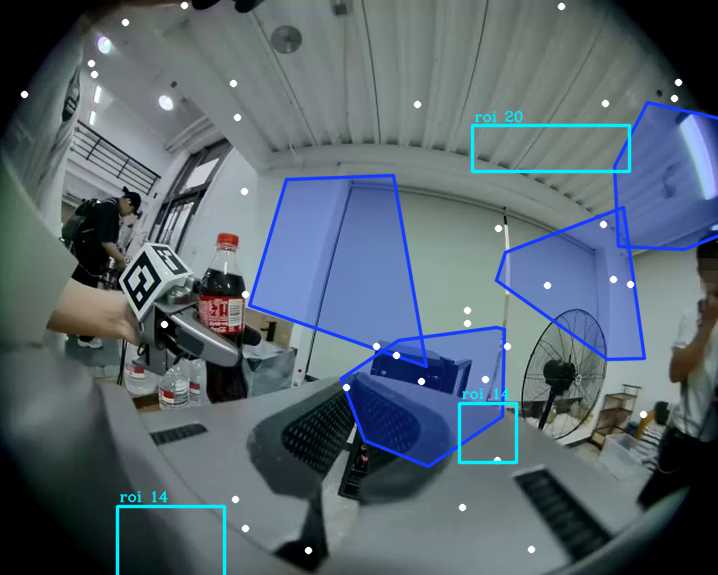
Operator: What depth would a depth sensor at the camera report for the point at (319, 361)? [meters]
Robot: Approx. 1.37 metres
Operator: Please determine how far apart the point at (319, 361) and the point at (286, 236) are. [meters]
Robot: Approx. 1.14 metres
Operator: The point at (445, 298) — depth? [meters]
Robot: Approx. 1.30 metres
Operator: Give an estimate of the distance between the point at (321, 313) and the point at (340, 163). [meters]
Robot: Approx. 1.47 metres
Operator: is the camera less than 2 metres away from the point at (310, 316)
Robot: Yes
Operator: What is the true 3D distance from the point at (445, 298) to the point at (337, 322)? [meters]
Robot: Approx. 0.93 metres
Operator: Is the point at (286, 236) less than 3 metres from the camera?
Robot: Yes
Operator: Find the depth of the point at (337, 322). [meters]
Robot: Approx. 1.41 metres
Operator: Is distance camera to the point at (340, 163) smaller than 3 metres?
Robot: Yes
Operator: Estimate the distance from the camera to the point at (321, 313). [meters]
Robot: Approx. 1.44 metres
